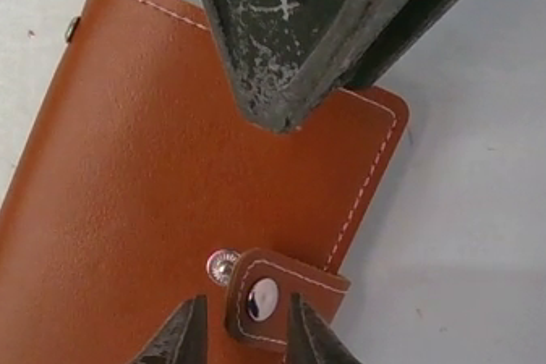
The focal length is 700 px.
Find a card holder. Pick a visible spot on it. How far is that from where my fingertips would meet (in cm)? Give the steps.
Where the fingertips would meet: at (244, 314), depth ≈ 14.9 cm
Card holder: at (162, 193), depth ≈ 16.0 cm
Forward = object depth − fingertip depth = 16.0 − 14.9 = 1.1 cm
Right of the fingertips ≈ -1.9 cm
Down from the fingertips ≈ -2.6 cm
Straight-line distance = √(forward² + right² + down²) = √(1.1² + (-1.9)² + (-2.6)²) = 3.4 cm
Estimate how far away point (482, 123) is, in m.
0.179
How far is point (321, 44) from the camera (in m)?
0.101
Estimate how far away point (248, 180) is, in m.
0.161
